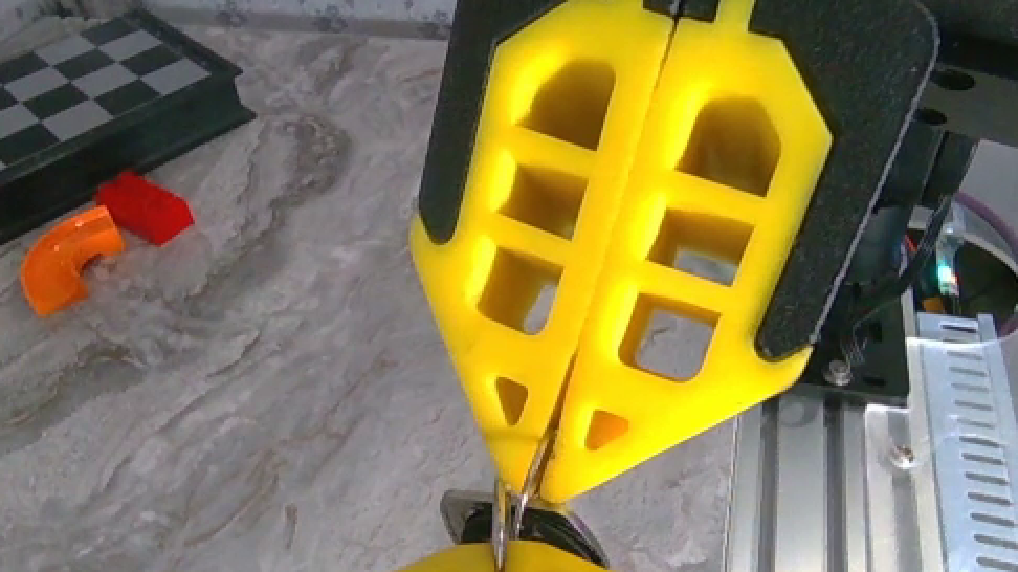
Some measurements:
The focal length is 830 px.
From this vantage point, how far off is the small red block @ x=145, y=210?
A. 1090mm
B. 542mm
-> B
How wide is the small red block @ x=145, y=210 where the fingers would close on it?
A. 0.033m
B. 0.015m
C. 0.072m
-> A
